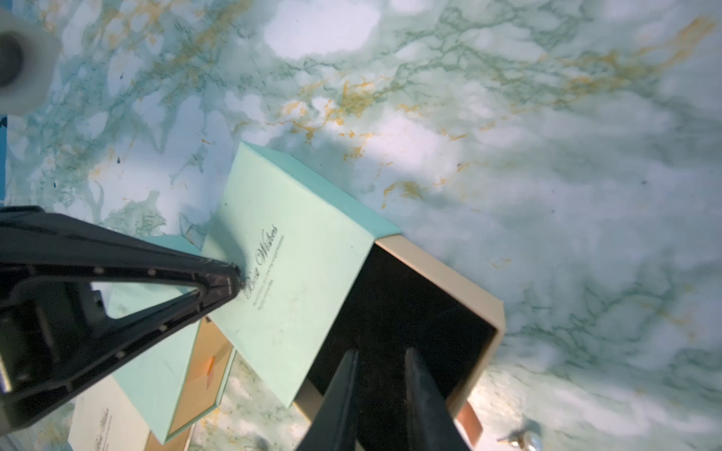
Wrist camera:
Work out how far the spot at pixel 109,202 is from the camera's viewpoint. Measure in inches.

Looks like 9.7 inches.

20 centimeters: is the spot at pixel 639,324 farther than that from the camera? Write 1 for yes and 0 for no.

0

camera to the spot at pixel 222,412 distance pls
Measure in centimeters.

Roughly 18.8 centimeters.

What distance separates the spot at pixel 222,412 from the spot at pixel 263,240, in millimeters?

I get 152 millimeters.

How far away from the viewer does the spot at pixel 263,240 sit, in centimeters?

Maybe 12.5 centimeters.

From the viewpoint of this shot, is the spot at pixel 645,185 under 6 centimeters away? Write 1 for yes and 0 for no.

0

